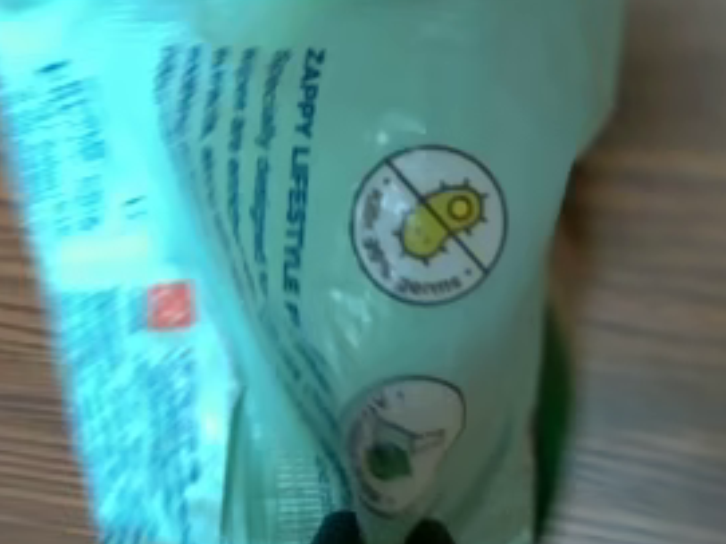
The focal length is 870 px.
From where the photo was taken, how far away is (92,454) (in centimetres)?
23.6

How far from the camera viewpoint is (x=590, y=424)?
0.208 m

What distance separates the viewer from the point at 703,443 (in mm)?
202

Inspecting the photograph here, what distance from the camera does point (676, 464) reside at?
0.205m

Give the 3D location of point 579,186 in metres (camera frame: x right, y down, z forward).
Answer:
(0.049, -0.019, 0.192)

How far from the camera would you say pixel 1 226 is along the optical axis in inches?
9.29

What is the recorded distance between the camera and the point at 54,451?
25.4cm

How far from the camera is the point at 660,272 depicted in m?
0.193

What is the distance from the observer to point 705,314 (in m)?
0.193

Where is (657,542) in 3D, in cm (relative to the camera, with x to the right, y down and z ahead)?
(7.2, 6.6, 21.2)

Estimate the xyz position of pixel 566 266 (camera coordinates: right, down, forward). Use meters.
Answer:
(0.047, -0.001, 0.198)

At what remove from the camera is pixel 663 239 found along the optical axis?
19.1 centimetres
